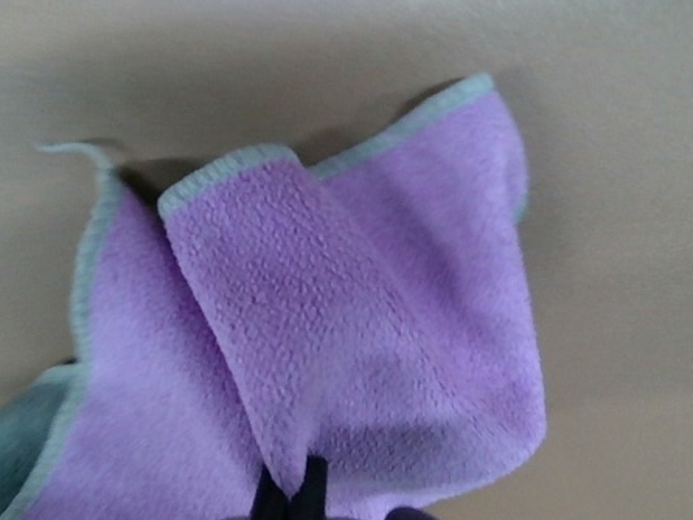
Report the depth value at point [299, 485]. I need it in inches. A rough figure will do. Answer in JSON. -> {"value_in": 6}
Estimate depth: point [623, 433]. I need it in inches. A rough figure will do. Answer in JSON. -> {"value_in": 8}
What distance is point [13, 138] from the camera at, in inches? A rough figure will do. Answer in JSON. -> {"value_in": 7}
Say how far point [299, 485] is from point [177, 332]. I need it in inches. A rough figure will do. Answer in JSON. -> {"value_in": 2}
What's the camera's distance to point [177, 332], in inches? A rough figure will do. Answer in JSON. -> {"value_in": 6}
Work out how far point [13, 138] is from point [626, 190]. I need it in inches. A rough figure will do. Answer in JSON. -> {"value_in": 7}
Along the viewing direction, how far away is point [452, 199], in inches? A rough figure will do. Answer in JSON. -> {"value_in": 6}
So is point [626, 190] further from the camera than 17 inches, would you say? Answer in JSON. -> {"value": false}
